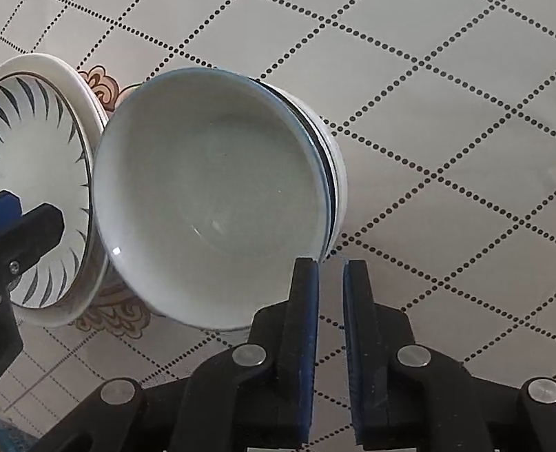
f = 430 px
Query: Next: depth of the point at (322,430) minus depth of the point at (534,159).
(A) 0.055 metres
(B) 0.078 metres
(C) 0.038 metres
Result: B
Query: Next: depth of the point at (185,338) minus depth of the point at (204,24).
(A) 0.031 metres
(B) 0.052 metres
Result: B
Query: Guess how far the point at (297,90) is from the lens.
(A) 0.249 metres
(B) 0.053 metres
(C) 0.024 metres
(D) 0.115 metres
Result: A
Query: what is distance between the point at (322,430) and the point at (204,24)
(A) 0.934 metres
(B) 0.302 metres
(C) 0.531 metres
(D) 1.644 metres
Result: B
Query: Say the depth of the point at (498,11).
(A) 0.389 metres
(B) 1.421 metres
(C) 0.744 metres
(D) 0.204 metres
Result: D
Query: Find the depth of the point at (517,251).
(A) 0.163 metres
(B) 0.116 metres
(C) 0.230 metres
Result: C
